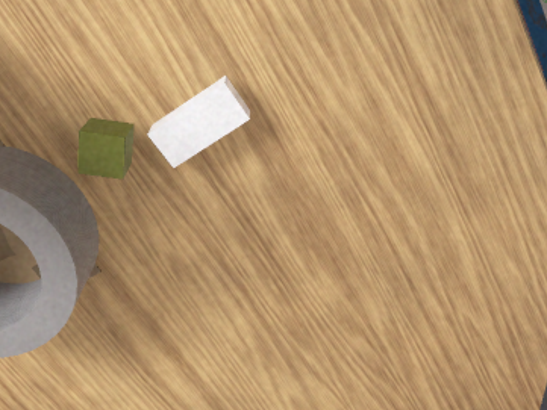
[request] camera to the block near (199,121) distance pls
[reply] Maybe 12 inches.
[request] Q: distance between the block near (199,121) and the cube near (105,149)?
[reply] ~2 inches
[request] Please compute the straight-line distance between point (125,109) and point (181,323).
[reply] They're about 6 inches apart.
